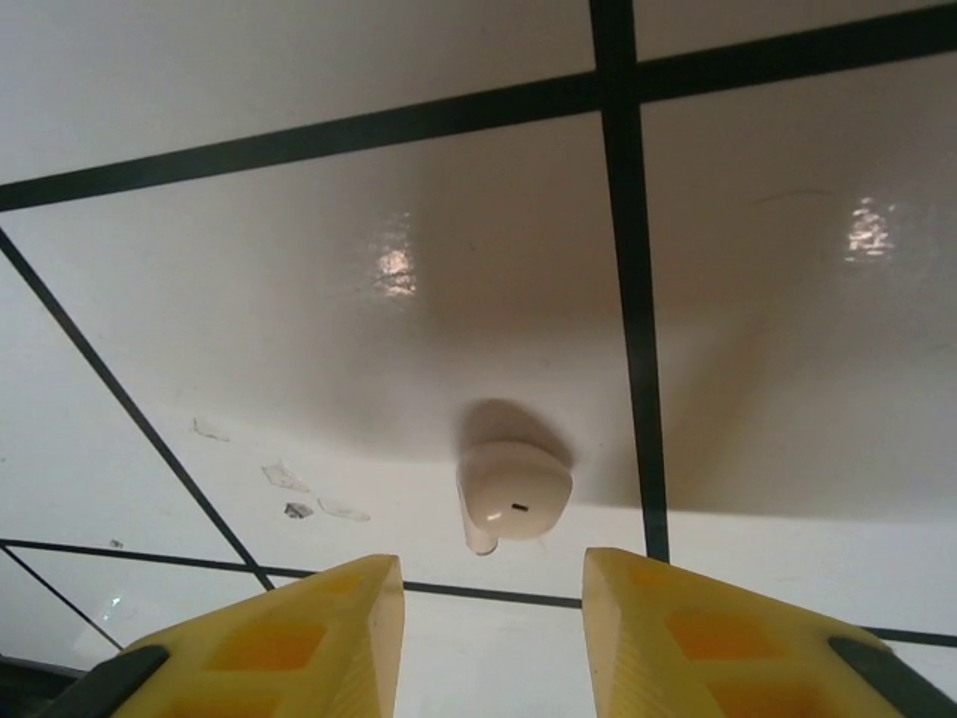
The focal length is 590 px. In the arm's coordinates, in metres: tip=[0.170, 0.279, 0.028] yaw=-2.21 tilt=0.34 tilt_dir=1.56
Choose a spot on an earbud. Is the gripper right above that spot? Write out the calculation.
Earbud: at (513, 485)
Spot straight below the gripper: (516, 498)
Offset right in the picture ≈ 0.001 m
Offset up in the picture ≈ 0.013 m
Picture right, in the arm's axes = (cos(yaw), sin(yaw)) = (cos(-2.21), sin(-2.21)) = (-0.597, -0.803)
Picture up, in the arm's axes = (-sin(yaw), cos(yaw)) = (0.803, -0.597)
Move = offset right * picture right + offset up * picture up = 0.001 * (-0.597, -0.803) + 0.013 * (0.803, -0.597) = (0.010, -0.009) m
Target = tip + move = (0.170, 0.279) + (0.010, -0.009) = (0.180, 0.270) m
Length of the move = sqrt(0.010^2 + (-0.009)^2) = 0.013 m
Lined up (within 0.02 m)? 0.013 < 0.02, so yes
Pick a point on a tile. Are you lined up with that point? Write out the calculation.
Tile: at (323, 320)
Spot straight below the gripper: (516, 498)
Offset right in the picture ≈ -0.030 m
Offset up in the picture ≈ 0.035 m
Picture right, in the arm's axes = (cos(yaw), sin(yaw)) = (cos(-2.21), sin(-2.21)) = (-0.597, -0.803)
Picture up, in the arm's axes = (-sin(yaw), cos(yaw)) = (0.803, -0.597)
Move = offset right * picture right + offset up * picture up = -0.030 * (-0.597, -0.803) + 0.035 * (0.803, -0.597) = (0.046, 0.003) m
Target = tip + move = (0.170, 0.279) + (0.046, 0.003) = (0.216, 0.282) m
Length of the move = sqrt(0.046^2 + 0.003^2) = 0.046 m
Lined up (within 0.02 m)? 0.046 >= 0.02, so no
